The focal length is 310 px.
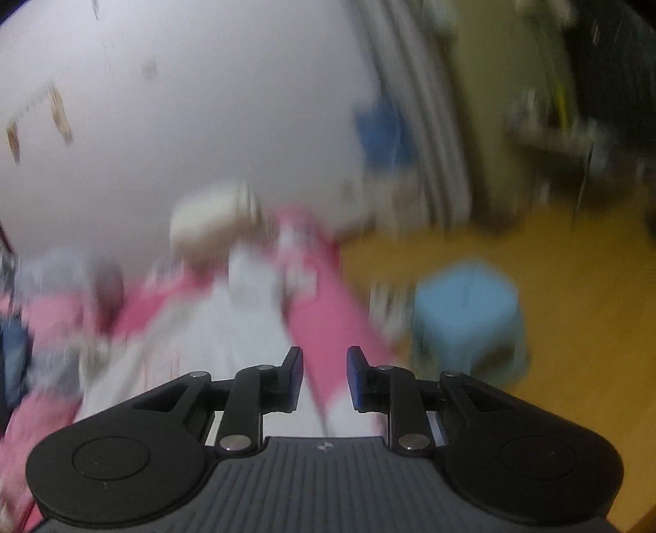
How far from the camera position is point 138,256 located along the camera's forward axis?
152.4 cm

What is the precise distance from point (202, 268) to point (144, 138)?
1105 millimetres

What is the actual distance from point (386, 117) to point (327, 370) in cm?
134.6

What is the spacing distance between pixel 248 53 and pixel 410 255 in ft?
4.389

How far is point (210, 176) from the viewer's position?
146.3 cm

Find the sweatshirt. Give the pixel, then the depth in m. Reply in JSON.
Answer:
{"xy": [212, 344], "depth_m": 0.474}

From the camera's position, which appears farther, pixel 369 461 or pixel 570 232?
pixel 570 232

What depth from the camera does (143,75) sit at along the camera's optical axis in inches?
43.14

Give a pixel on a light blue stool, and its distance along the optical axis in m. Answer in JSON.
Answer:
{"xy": [467, 316], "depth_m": 0.663}

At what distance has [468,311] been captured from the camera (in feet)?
2.210

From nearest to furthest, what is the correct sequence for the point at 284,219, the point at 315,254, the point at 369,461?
the point at 369,461 < the point at 315,254 < the point at 284,219

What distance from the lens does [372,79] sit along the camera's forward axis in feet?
4.512

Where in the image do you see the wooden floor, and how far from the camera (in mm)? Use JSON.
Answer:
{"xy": [574, 262], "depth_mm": 982}

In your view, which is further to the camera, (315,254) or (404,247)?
(404,247)

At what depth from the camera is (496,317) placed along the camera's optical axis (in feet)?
2.055

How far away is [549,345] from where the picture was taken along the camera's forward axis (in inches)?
29.75

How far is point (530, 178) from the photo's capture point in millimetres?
1441

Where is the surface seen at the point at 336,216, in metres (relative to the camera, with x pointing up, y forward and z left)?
(0.381, 1.744, -0.057)

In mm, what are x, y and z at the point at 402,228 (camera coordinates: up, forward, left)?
(296, 1612, -415)

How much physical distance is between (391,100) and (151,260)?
5.101 ft
